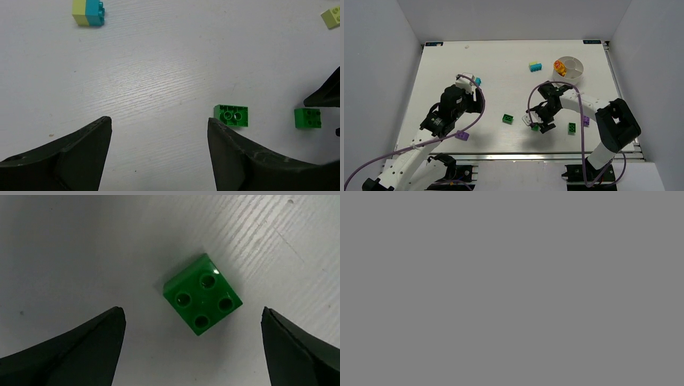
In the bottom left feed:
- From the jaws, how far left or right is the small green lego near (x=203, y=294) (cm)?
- right 0.5 cm
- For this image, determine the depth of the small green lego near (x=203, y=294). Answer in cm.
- 15.4 cm
